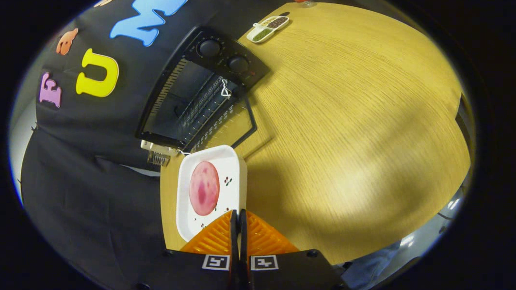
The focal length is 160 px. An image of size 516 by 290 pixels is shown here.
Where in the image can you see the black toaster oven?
(200, 86)

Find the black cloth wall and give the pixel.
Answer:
[89,174]

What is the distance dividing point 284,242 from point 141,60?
2.784 ft

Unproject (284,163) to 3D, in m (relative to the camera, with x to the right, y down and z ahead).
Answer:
(0.038, 0.031, 0.223)

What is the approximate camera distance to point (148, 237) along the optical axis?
0.46 meters

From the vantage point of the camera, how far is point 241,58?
0.23 m

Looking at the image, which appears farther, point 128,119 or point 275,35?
point 128,119

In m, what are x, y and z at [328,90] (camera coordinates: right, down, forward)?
(0.107, -0.091, 0.201)

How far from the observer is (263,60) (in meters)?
0.33

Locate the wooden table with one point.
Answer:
(355, 115)

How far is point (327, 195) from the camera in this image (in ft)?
0.55

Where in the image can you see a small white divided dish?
[269, 27]

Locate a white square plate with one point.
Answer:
(232,174)

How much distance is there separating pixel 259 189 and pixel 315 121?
0.14m

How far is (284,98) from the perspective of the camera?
0.26 metres

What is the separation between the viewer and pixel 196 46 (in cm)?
19.1

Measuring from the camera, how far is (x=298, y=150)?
0.21m

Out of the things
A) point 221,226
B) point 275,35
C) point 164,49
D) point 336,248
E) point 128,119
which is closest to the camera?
point 221,226

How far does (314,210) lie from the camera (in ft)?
0.56

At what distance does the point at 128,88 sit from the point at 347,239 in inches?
38.15

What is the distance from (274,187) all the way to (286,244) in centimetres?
13.9

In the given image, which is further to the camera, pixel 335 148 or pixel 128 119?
pixel 128 119
